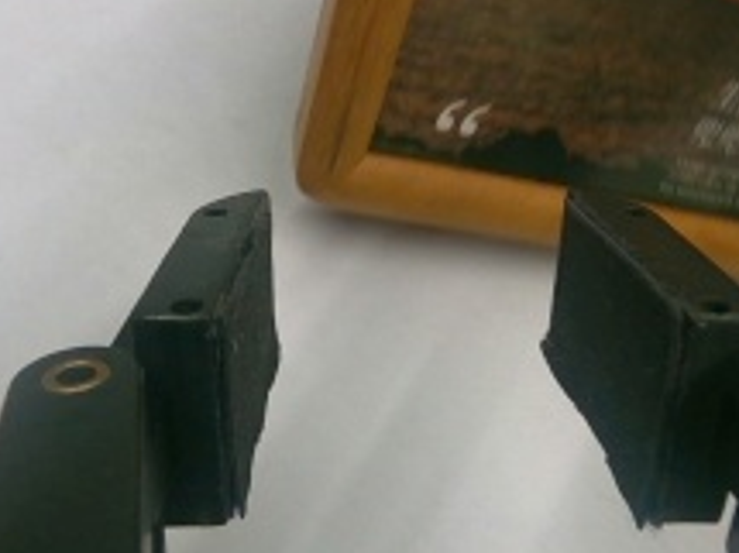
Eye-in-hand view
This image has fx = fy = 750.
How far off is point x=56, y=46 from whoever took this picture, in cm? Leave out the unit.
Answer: 19.3
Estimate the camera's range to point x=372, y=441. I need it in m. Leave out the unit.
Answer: 0.161
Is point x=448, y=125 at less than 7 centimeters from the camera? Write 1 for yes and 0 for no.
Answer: 0
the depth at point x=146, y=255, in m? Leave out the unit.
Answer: 0.170
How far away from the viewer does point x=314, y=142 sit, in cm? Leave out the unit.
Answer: 16.7
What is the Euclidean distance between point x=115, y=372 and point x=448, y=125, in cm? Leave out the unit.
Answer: 11.4
